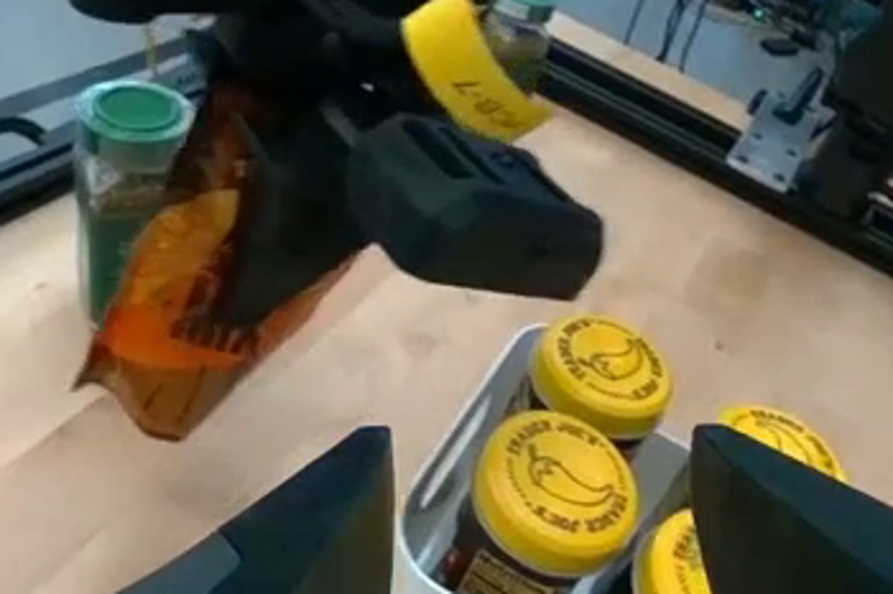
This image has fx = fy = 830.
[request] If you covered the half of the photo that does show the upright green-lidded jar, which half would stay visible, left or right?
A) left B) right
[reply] B
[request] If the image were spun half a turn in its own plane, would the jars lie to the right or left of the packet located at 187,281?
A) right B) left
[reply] B
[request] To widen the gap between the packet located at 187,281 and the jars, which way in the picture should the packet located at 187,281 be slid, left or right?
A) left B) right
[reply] A
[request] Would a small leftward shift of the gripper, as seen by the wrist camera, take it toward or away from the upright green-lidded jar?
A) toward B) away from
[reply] A
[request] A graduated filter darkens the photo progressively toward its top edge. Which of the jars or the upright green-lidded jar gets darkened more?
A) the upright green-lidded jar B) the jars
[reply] A
